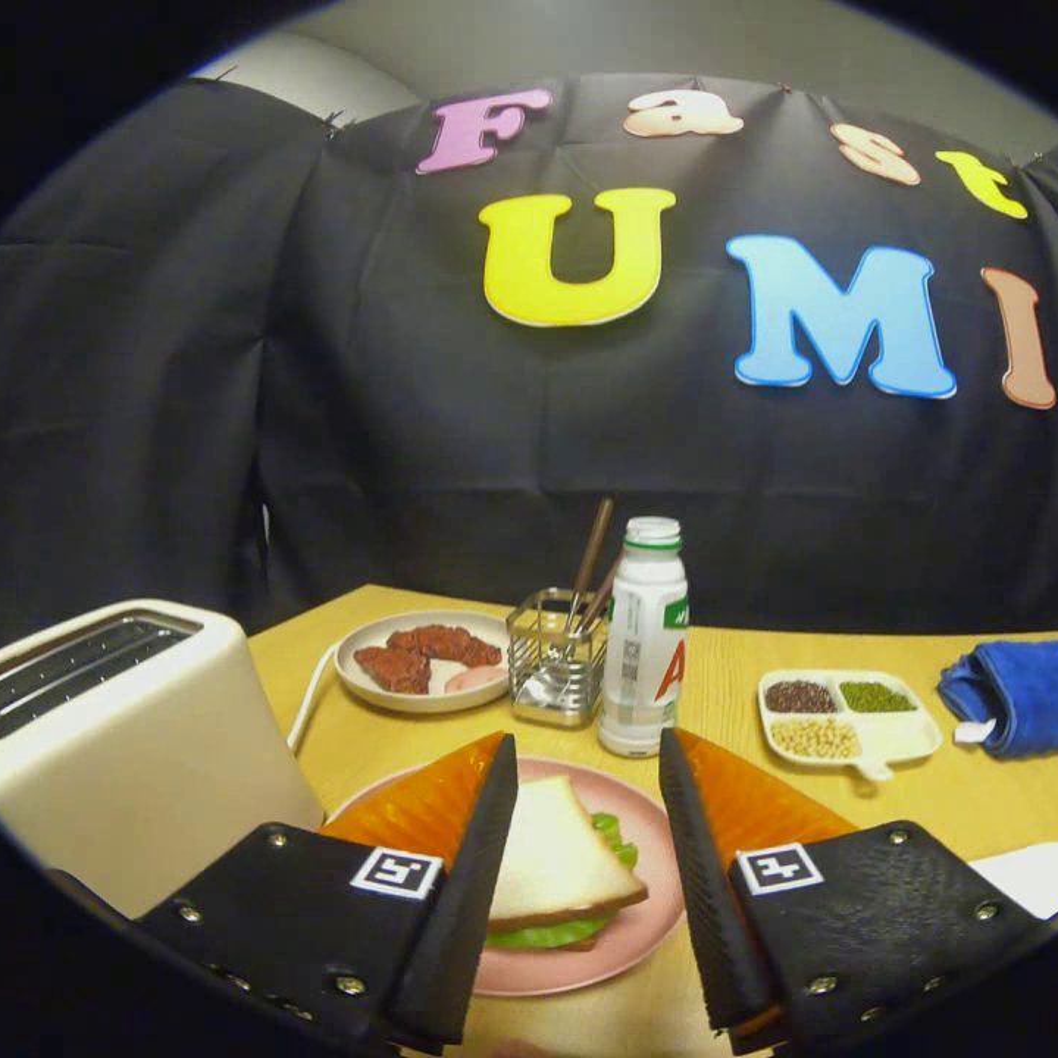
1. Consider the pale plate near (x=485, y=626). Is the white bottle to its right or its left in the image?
right
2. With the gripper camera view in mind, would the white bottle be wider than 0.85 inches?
yes
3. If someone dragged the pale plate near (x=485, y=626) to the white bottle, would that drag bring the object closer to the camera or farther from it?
closer
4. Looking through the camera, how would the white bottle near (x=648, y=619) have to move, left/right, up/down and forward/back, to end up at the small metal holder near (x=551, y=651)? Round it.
left: 3 inches / down: 2 inches / forward: 3 inches
